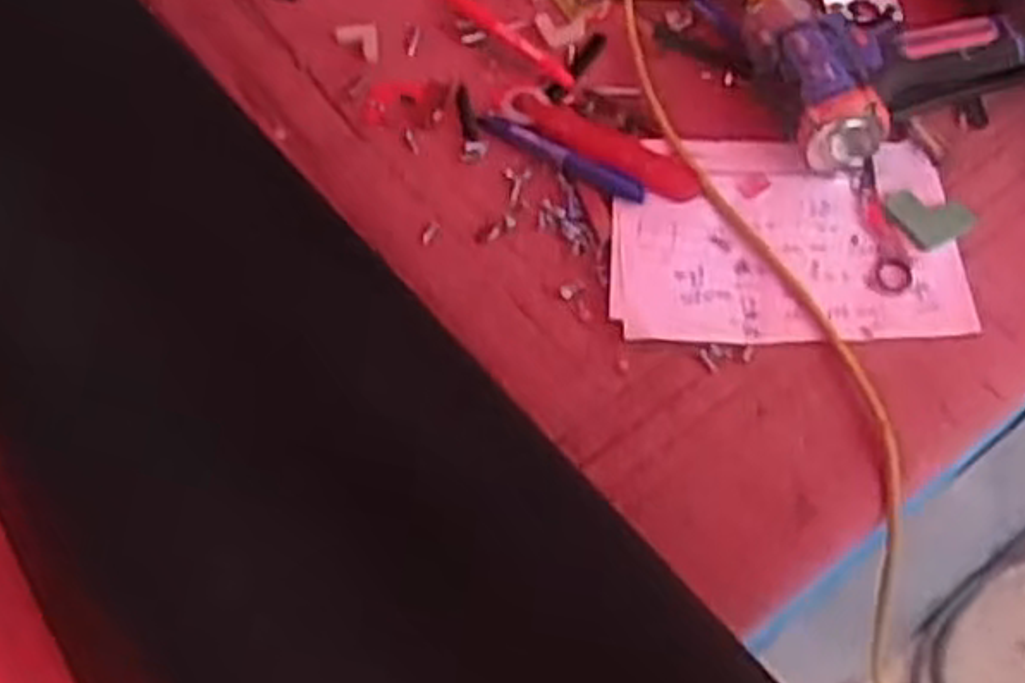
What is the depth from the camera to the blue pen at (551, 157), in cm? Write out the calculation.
Edges: (477, 116), (643, 201)
Real size across the view: about 12.3 cm
Size in the image = sqrt((643 - 477)^2 + (201 - 116)^2) = 186 px
Focal length: about 1230 px
Depth = focal length * real size / size in the image = 1230 * 12.3 / 186 = 81.3 cm
